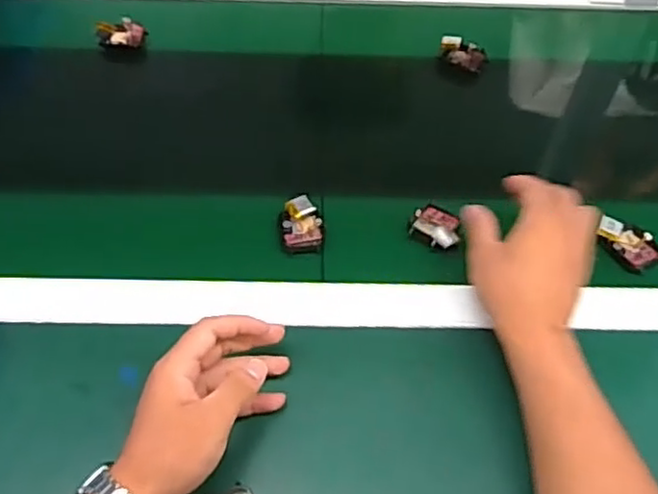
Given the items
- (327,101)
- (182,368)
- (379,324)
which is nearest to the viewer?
(182,368)

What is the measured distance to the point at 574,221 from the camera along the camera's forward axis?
50.9cm

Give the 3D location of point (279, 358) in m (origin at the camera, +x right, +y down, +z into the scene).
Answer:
(-0.036, 0.082, 0.494)

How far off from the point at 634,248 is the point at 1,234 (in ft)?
1.761

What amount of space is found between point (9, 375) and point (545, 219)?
1.333ft

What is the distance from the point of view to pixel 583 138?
3.154 feet

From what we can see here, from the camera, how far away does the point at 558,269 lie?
0.472 meters

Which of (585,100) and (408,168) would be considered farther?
(408,168)

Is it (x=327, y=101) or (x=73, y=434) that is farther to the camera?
(x=327, y=101)

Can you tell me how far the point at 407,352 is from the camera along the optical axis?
50.4 centimetres

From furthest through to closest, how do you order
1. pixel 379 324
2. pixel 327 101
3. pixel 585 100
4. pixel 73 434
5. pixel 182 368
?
pixel 327 101 → pixel 585 100 → pixel 379 324 → pixel 73 434 → pixel 182 368

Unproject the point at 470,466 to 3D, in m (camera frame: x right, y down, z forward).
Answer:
(0.097, 0.150, 0.457)

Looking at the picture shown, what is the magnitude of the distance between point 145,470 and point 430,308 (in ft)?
0.815

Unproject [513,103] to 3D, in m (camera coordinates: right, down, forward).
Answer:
(0.414, -0.322, 1.561)

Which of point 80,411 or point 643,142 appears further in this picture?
point 643,142

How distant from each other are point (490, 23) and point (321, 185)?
49.5 centimetres

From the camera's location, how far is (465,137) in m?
1.583

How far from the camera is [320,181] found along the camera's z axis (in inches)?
59.78

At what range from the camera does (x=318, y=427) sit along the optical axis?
1.569ft

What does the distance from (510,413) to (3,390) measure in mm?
363

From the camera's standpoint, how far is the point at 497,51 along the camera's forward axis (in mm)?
1508

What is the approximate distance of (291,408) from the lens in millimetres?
483

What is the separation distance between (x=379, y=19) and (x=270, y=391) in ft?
2.449
